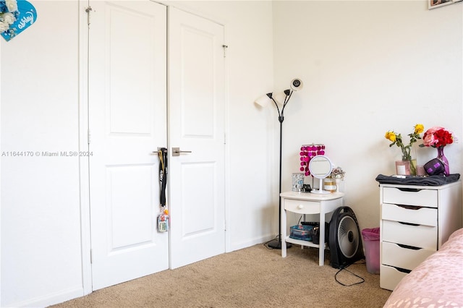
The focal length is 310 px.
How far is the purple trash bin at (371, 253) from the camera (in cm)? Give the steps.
Endpoints: (370, 228), (372, 273)
Real span ≈ 34.8 cm
Span in pixels = √((372 - 370)² + (273 - 228)²) = 45 px
Depth = focal length · real span / span in pixels = 310 · 34.8 / 45 = 239.7 cm
